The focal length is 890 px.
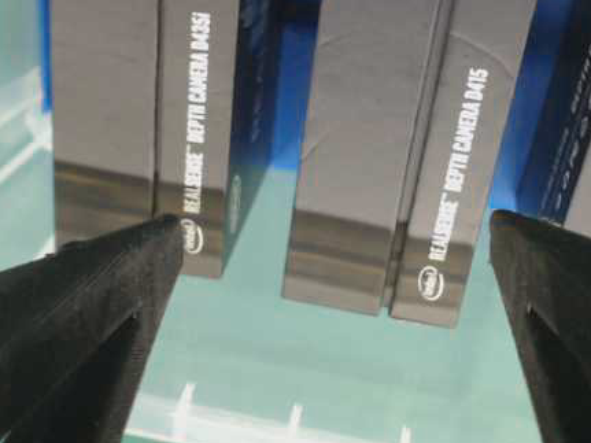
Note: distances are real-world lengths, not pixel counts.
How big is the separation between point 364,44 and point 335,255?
0.065 metres

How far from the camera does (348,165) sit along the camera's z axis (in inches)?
9.79

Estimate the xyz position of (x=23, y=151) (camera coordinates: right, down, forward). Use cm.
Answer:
(-10.3, -2.7, 34.1)

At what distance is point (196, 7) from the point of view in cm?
23.5

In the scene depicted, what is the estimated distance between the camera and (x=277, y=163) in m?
0.354

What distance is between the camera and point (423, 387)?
0.861 feet

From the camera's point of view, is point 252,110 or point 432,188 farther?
point 252,110

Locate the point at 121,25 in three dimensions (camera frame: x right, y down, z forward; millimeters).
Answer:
(-47, -53, 241)

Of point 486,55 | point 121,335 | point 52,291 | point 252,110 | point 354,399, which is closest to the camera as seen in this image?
point 52,291

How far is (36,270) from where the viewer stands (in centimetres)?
11.9

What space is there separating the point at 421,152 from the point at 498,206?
10.7 centimetres

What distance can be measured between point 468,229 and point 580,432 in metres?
0.135

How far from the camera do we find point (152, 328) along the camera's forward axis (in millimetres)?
145

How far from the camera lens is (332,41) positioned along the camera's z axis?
23.3cm

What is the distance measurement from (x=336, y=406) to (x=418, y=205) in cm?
6.1

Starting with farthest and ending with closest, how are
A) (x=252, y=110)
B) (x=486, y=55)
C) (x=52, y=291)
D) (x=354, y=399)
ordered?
(x=252, y=110)
(x=354, y=399)
(x=486, y=55)
(x=52, y=291)

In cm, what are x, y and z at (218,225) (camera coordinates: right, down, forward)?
(-2.3, 0.1, 26.7)

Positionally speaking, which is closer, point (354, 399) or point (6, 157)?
point (354, 399)

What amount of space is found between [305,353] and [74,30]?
0.377 ft

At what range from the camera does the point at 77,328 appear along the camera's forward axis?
0.112 metres

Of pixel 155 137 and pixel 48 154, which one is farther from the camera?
pixel 48 154

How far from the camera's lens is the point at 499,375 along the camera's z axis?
27.2 centimetres

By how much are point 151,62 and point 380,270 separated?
88 millimetres
